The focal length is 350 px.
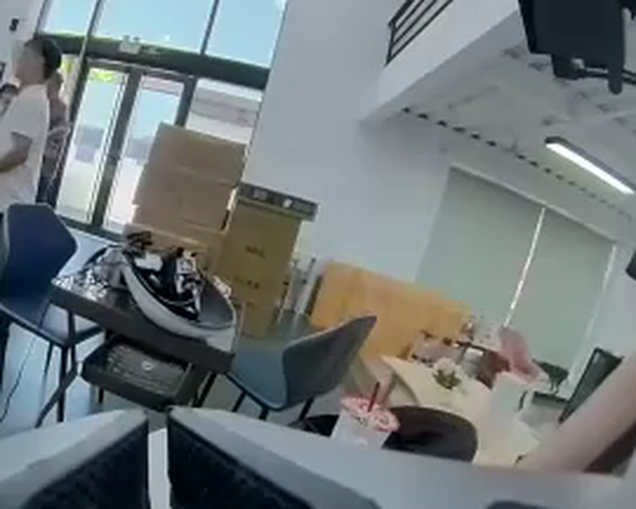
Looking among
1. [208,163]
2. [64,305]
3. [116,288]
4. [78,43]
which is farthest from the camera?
[78,43]

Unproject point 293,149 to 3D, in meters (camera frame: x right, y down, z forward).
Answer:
(-0.235, -1.174, 4.013)

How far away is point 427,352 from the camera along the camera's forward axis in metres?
4.30

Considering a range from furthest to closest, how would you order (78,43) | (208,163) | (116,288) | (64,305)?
1. (78,43)
2. (208,163)
3. (116,288)
4. (64,305)

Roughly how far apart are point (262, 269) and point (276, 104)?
2.04 m

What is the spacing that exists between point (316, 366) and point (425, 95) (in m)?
2.80

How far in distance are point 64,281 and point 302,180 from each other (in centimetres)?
337.3

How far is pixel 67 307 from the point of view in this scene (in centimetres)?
87.3

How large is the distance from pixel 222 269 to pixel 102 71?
10.443 feet

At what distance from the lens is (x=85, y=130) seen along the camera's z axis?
3.68 m

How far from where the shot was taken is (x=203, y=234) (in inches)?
109.30

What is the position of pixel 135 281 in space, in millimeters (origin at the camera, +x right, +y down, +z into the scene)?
(-509, 86, 923)

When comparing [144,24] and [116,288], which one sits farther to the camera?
[144,24]

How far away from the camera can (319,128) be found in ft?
13.24

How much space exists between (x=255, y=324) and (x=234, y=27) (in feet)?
11.38

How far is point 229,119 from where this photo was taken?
4.04 m

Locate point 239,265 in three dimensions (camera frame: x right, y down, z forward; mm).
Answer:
(-633, 92, 2917)

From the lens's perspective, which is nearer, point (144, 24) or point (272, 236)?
point (272, 236)

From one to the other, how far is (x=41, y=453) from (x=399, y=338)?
4548mm

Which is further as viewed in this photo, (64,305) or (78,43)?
(78,43)

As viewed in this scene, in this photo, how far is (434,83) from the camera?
9.577ft

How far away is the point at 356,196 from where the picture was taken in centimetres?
425.4

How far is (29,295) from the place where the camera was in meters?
1.07
